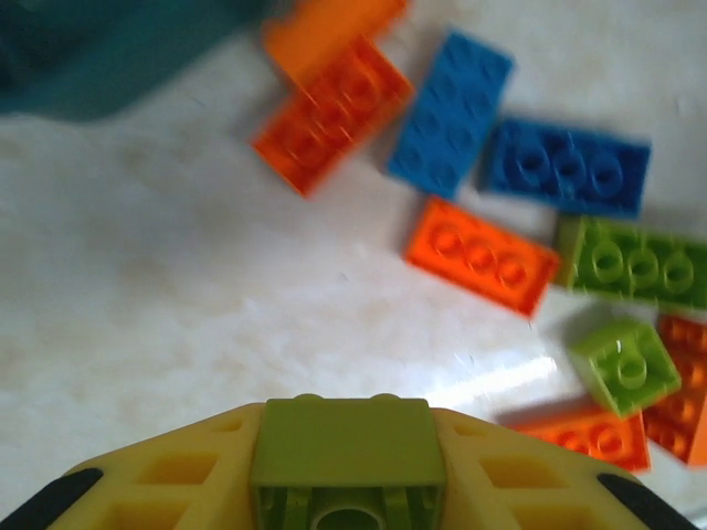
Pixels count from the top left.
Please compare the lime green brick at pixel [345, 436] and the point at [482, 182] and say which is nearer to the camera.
the lime green brick at pixel [345, 436]
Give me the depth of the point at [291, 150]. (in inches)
7.0 inches
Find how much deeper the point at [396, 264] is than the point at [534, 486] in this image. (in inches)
5.3 inches
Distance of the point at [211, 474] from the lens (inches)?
2.5 inches
